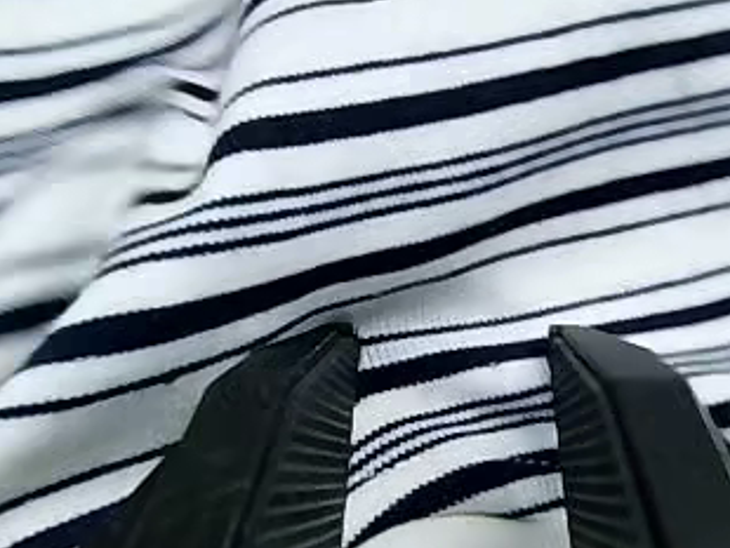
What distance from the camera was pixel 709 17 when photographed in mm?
118

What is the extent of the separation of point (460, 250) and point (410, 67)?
0.101 ft

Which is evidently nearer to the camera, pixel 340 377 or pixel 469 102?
pixel 340 377

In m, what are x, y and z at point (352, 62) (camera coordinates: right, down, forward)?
(-0.002, -0.034, 0.117)

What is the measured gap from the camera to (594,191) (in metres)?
0.113

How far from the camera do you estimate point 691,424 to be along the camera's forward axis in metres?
0.064

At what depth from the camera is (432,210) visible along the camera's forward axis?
110 millimetres

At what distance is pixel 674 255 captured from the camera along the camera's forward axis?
110 mm

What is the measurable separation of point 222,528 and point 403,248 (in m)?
0.058

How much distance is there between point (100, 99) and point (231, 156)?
0.139ft

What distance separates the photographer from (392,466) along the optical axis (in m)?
0.104

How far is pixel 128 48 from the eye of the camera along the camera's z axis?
146 millimetres

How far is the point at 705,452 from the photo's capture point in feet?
0.201

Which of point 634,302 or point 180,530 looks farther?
point 634,302

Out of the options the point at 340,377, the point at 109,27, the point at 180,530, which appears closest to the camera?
the point at 180,530

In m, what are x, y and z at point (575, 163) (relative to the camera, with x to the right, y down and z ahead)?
(0.034, -0.018, 0.113)

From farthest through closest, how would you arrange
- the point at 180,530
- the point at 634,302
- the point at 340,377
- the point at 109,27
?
the point at 109,27, the point at 634,302, the point at 340,377, the point at 180,530

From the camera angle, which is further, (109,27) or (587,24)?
(109,27)

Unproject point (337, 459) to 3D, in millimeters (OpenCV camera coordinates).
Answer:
(-3, 22, 85)

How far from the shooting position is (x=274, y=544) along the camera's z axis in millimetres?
66

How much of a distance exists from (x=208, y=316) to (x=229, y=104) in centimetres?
3.6

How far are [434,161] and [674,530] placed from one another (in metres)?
0.070

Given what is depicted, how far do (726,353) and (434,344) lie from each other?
0.149ft
